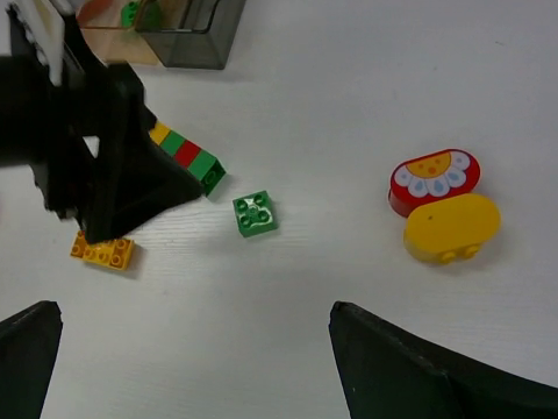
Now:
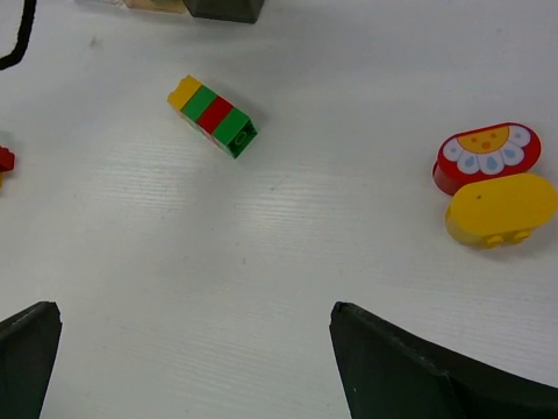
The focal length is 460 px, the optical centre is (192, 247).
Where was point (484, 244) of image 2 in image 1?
[439, 261]
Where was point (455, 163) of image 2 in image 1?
[406, 188]
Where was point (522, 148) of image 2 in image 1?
[464, 171]
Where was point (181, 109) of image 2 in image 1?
hidden
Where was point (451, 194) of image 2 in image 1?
[406, 217]
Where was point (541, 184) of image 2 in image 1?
[483, 202]
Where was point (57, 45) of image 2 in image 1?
hidden
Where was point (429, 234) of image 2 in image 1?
[390, 255]
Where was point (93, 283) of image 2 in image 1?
[76, 323]
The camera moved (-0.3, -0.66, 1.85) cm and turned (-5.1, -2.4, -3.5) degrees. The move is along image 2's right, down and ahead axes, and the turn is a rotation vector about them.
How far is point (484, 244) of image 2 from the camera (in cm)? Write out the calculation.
Match in image 1: (439, 261)
Lens distortion: small
With the camera's turn undone = (439, 261) rotated by (5.1, 2.4, 3.5) degrees = (464, 236)
Disparity in x = 464 - 484 = -20 px
Pixels from centre = 464 - 192 = 272 px
Depth = (focal length * move right - pixels from centre * move ahead) / disparity = (460 * (-0.3) - 272 * 1.85) / (-20) = (-138 - 503.2) / (-20) = -641.2 / (-20) = 32.1 cm
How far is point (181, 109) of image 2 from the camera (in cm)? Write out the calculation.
Match in image 1: hidden, so can't triangulate
Estimated depth: about 41.1 cm
